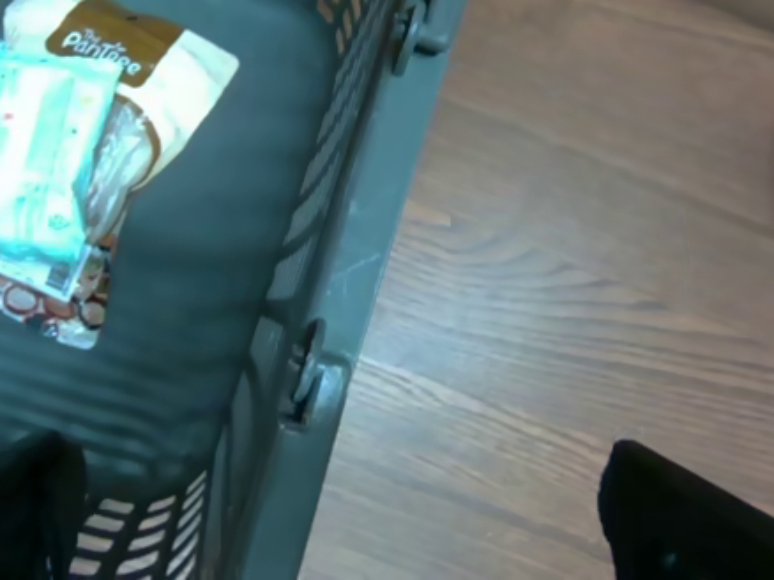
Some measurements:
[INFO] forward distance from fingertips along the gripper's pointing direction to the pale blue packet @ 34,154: 10.5 inches
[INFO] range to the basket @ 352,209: 6.4 inches
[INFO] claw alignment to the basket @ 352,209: 0.2 inches right and 0.6 inches up
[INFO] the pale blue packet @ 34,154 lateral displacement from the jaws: 7.1 inches left
